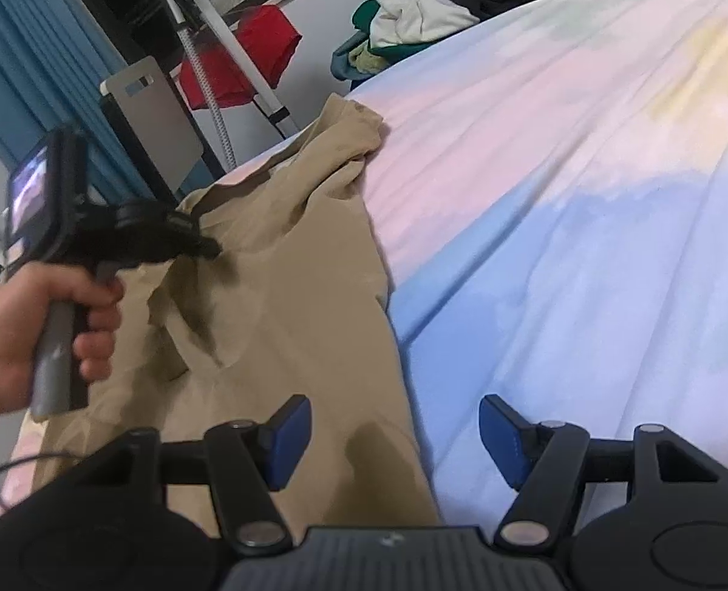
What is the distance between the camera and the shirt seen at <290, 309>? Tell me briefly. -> It's 12in away.
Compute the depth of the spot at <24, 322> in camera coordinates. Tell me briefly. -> The camera is 9in from the spot at <24, 322>.
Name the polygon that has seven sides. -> A heptagon
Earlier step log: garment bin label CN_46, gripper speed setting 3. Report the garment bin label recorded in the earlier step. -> CN_46
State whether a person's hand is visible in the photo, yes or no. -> Yes, a hand is visible at the left edge.
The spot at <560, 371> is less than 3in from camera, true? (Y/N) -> N
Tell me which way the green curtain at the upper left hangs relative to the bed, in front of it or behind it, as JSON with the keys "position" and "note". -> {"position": "behind", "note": "The curtain at the upper left is blue, not green."}
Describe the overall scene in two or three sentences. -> A tan garment lies on a bed covered with a pastel sheet in blue, pink and yellow, while a hand at the left holds a dark handheld device with a screen. Black gripper fingers with blue pads are visible at the bottom. In the background there are a blue curtain, a red cloth, metal poles and a small pile of clothes.
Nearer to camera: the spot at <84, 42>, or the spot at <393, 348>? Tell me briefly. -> It looks like the spot at <393, 348> is nearer.
